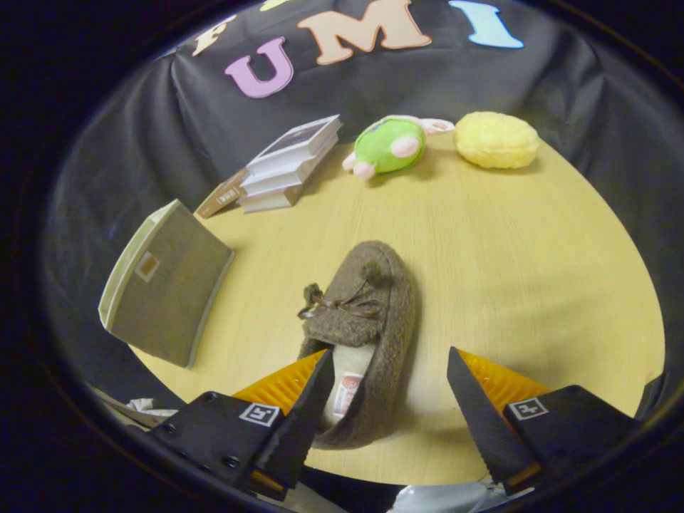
how far away is the surface at (x=207, y=184) from the camera in this shot
(Unit: mm)
Roughly 984 mm.

What's the depth to the surface at (x=385, y=282) (mm)?
The camera is 207 mm from the surface at (x=385, y=282).

Who is nearer to the camera, the surface at (x=532, y=239) or the surface at (x=278, y=131)?
Should be the surface at (x=532, y=239).

Which one is deeper in the image, the surface at (x=533, y=249) or the surface at (x=525, y=382)?
I think the surface at (x=533, y=249).

Quick one: depth of the surface at (x=312, y=166) (mm)?
About 473 mm from the camera.

Give me the direct distance from the surface at (x=385, y=282) to the surface at (x=312, y=166). (Unit: mm)
That's roughly 381 mm.

